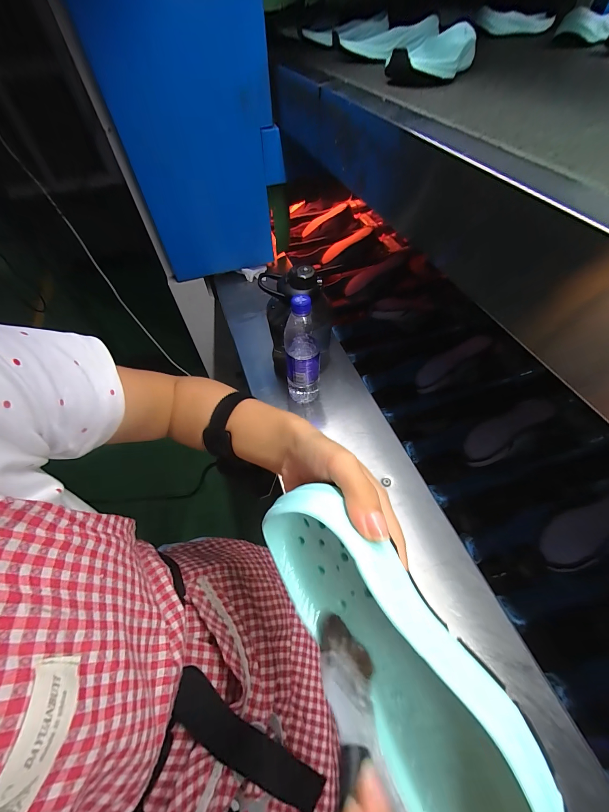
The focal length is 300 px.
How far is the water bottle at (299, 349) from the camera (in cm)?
55.0
